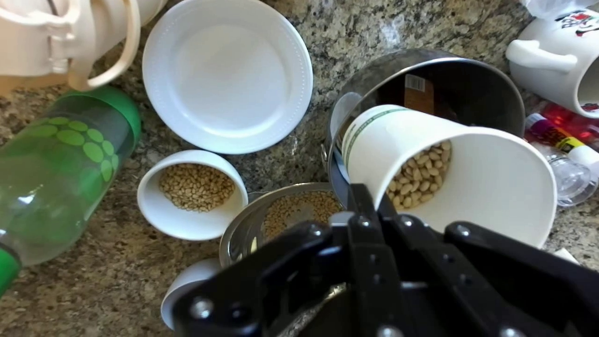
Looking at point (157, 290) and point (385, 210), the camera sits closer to point (385, 210).
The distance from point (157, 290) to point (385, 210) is 58.2 centimetres.
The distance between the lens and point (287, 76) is 40.3 centimetres.
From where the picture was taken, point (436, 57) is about 28.5 centimetres away.
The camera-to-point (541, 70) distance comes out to 36.3 centimetres.
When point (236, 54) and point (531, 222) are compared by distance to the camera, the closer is point (531, 222).
